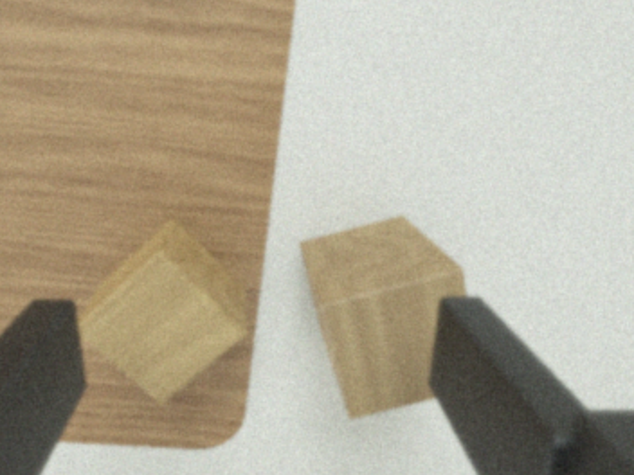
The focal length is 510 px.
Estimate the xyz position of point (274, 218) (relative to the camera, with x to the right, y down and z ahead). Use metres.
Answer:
(-0.014, -0.006, 0.160)

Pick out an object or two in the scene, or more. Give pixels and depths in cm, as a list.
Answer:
- block (380, 310): 12.2 cm

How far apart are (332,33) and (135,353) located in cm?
10.3

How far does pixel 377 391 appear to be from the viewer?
130 mm

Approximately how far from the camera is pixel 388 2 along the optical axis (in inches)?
5.75

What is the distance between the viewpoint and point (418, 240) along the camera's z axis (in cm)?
14.4

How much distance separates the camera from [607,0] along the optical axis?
155 millimetres

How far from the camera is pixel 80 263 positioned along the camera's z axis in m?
0.154

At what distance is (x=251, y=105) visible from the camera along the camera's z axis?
148 millimetres

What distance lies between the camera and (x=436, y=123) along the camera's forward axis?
15.9cm

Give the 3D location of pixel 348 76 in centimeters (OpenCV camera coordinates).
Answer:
(0.8, -4.6, 15.0)

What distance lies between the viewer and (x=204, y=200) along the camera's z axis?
154 millimetres
